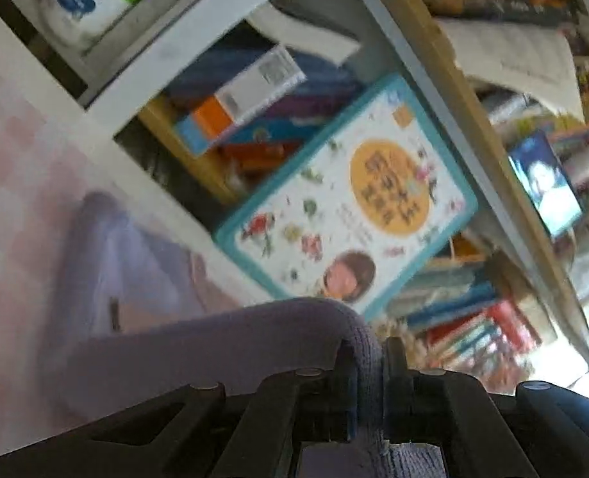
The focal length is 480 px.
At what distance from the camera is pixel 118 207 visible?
0.343m

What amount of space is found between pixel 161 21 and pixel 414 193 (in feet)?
1.205

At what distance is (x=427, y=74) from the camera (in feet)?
1.927

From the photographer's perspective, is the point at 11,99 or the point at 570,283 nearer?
the point at 11,99

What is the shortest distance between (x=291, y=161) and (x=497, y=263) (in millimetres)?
538

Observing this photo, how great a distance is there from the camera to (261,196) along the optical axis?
0.523m

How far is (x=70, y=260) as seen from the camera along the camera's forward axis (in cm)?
28.5

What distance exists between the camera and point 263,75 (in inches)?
18.59

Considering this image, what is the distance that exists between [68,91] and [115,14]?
0.097m

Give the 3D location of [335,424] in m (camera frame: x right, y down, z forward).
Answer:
(0.008, 0.038, 0.094)

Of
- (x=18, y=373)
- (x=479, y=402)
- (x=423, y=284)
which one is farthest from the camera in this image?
(x=423, y=284)

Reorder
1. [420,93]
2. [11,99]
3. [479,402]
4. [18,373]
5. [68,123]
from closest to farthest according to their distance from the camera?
1. [479,402]
2. [18,373]
3. [11,99]
4. [68,123]
5. [420,93]

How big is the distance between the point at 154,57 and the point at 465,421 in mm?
433

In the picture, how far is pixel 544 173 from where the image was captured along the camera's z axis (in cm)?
60.1

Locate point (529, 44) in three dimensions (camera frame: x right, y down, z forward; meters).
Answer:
(0.263, -0.227, 0.469)

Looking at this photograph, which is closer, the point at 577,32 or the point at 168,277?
the point at 168,277

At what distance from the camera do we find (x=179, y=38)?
0.413 metres

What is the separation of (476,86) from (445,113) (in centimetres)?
6.4

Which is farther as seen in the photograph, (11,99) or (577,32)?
(577,32)

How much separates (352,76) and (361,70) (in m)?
0.038

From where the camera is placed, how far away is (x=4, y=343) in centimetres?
21.3

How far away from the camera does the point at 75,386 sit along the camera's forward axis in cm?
21.0

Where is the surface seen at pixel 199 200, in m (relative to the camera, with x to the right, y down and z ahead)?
(-0.115, -0.045, 0.563)
